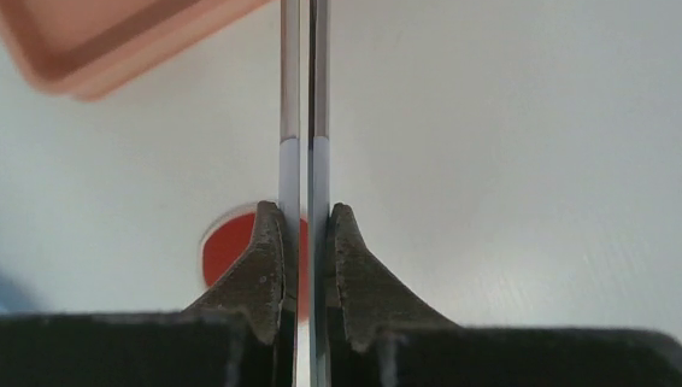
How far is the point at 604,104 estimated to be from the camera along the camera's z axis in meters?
0.293

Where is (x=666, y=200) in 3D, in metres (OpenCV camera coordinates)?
(0.187, 0.004, 0.305)

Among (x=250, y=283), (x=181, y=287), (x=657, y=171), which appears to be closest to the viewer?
(x=250, y=283)

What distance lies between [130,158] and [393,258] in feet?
0.569

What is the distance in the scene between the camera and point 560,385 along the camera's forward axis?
0.108 ft

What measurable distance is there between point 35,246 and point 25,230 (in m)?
0.012

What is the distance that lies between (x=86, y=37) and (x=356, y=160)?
0.169 meters

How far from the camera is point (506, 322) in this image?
330 millimetres

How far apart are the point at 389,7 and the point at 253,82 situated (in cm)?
8.9

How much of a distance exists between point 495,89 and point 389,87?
6.0 cm

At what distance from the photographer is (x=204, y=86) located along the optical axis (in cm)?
30.2

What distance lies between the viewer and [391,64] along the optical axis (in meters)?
0.293

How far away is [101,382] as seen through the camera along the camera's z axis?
0.032 m

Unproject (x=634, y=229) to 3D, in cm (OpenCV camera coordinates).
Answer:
(17.1, 2.1, 31.1)

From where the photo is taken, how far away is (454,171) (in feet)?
1.009

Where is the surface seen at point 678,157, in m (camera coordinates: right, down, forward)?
(0.191, -0.021, 0.298)

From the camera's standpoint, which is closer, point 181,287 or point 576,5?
point 576,5

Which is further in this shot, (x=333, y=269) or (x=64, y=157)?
(x=64, y=157)

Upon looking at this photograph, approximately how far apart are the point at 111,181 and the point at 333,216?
0.784 feet

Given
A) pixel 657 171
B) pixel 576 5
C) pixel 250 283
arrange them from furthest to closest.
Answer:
pixel 657 171 > pixel 576 5 > pixel 250 283

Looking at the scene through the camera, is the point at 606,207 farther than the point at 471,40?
Yes

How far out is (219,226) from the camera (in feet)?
1.063

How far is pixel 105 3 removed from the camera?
276 millimetres
